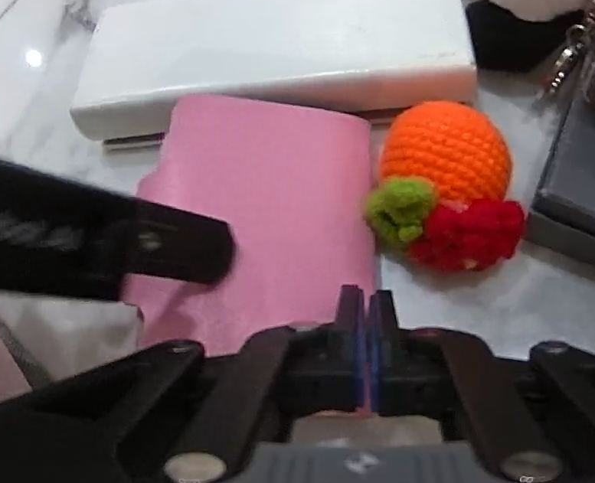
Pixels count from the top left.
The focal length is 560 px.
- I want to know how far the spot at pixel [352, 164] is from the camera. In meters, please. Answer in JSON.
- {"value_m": 0.178}
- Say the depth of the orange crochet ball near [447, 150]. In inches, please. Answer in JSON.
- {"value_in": 6.4}
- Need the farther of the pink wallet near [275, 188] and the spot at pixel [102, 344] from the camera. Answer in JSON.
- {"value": "spot at pixel [102, 344]"}
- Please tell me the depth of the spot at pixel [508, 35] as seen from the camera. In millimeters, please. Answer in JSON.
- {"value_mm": 191}
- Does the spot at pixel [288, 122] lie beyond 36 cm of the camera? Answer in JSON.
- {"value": false}
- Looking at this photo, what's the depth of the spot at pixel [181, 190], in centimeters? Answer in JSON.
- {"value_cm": 17.2}
